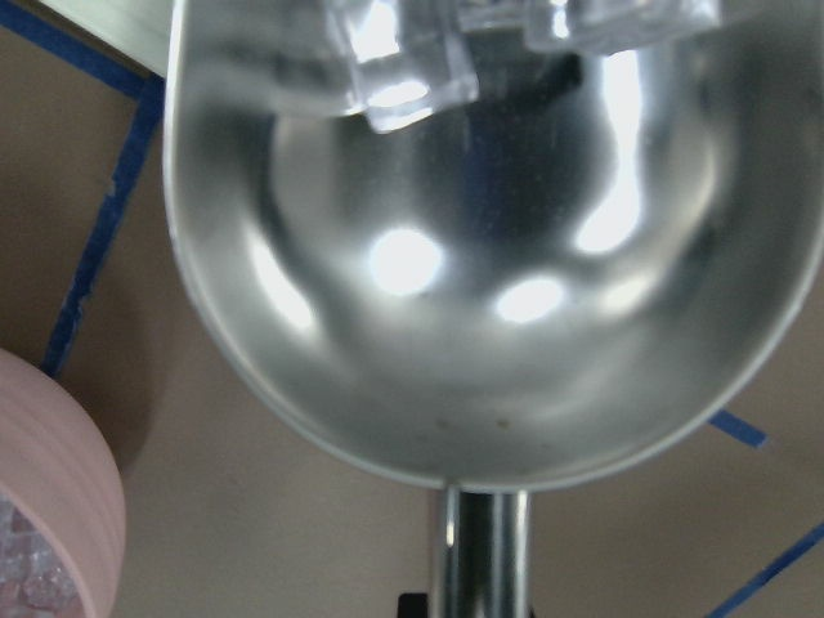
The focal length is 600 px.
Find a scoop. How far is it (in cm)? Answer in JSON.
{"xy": [438, 323], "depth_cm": 11.8}
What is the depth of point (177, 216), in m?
0.100
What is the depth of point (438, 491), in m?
0.088
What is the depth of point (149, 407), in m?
0.299
